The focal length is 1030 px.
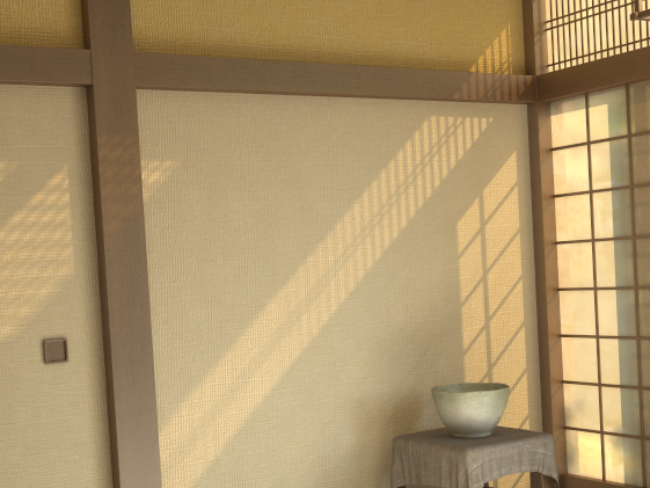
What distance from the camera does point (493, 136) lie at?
5.52 m

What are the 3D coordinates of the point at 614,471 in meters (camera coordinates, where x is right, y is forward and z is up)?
(1.49, 5.34, -1.17)

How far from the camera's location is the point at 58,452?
410 centimetres

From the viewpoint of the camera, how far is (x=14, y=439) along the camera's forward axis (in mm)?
4009

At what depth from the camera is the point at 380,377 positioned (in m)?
5.03

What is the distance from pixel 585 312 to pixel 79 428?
2.75m

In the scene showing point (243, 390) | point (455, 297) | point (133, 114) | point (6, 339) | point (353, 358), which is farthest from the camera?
point (455, 297)

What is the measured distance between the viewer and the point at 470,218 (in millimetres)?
5407

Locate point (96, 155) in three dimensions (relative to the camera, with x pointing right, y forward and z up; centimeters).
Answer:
(-94, 421, 36)

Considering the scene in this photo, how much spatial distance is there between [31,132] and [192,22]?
0.90 m

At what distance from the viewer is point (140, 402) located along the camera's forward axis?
4.24 m

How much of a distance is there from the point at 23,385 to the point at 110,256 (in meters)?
0.63

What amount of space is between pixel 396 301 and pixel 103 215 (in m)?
1.61

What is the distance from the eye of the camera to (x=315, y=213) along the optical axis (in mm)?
4869

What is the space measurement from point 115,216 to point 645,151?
261cm

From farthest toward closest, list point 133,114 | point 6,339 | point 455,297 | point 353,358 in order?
point 455,297
point 353,358
point 133,114
point 6,339

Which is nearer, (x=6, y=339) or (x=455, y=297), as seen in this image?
(x=6, y=339)

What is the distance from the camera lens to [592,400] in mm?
5454

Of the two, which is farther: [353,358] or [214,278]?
[353,358]

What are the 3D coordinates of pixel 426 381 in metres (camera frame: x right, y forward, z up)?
(0.51, 5.19, -0.70)

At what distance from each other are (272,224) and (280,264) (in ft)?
0.63

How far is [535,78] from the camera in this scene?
18.4 feet

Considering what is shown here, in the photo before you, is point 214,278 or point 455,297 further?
point 455,297
